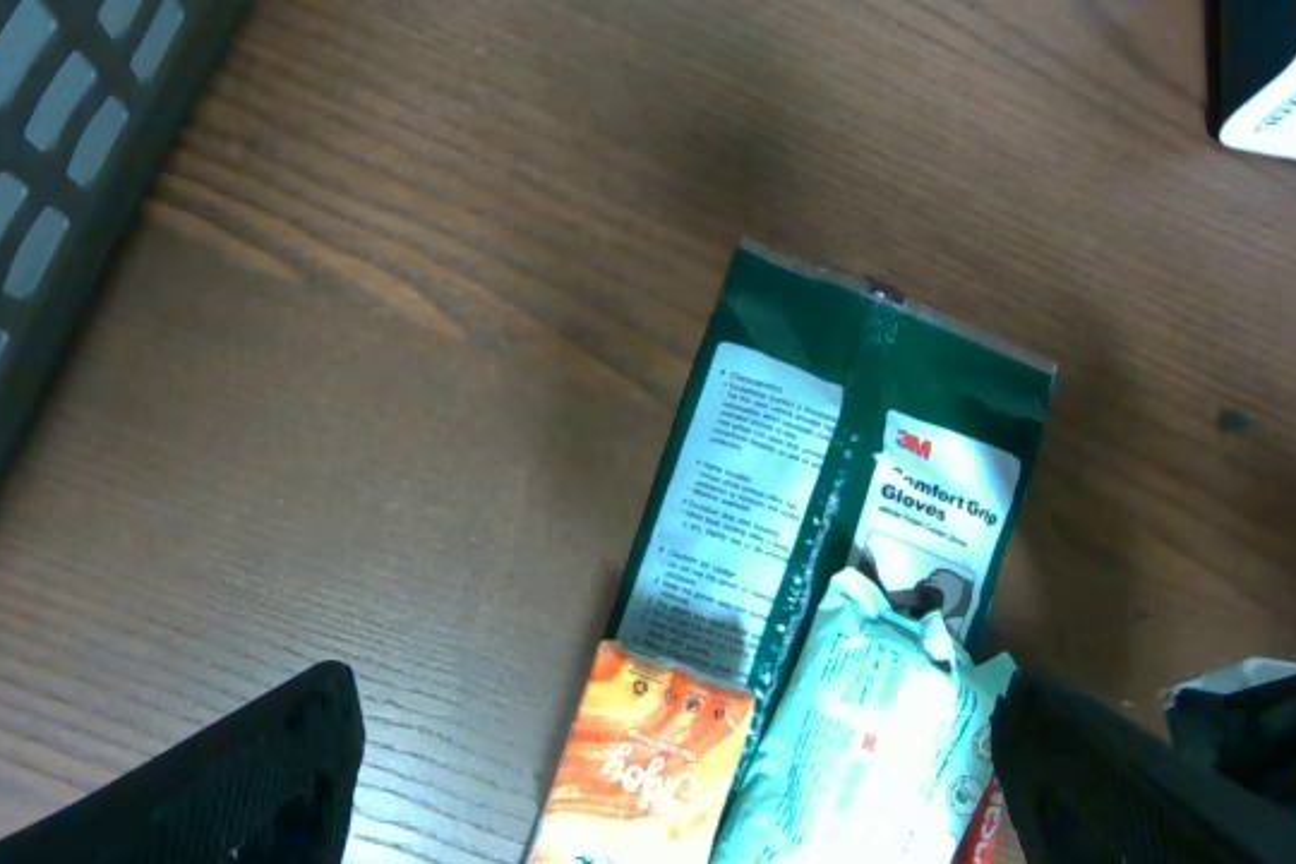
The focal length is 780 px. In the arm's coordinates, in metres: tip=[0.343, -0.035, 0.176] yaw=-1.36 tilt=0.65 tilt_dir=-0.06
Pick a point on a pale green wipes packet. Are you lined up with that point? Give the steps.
Pale green wipes packet: at (872, 764)
Spot straight below the gripper: (566, 614)
Offset right in the image ≈ 0.095 m
Offset up in the image ≈ -0.045 m
Image right, in the arm's axes = (cos(yaw), sin(yaw)) = (cos(-1.36), sin(-1.36)) = (0.209, -0.978)
Image up, in the arm's axes = (-sin(yaw), cos(yaw)) = (0.978, 0.209)
Move = offset right × image right + offset up × image up = 0.095 × (0.209, -0.978) + (-0.045) × (0.978, 0.209) = (-0.024, -0.102) m
Goal = tip + move = (0.343, -0.035) + (-0.024, -0.102) = (0.319, -0.137) m
Distance to move = √((-0.024)² + (-0.102)²) = 0.105 m
Lined up (within 0.02 m)? 0.105 ≥ 0.02, so no
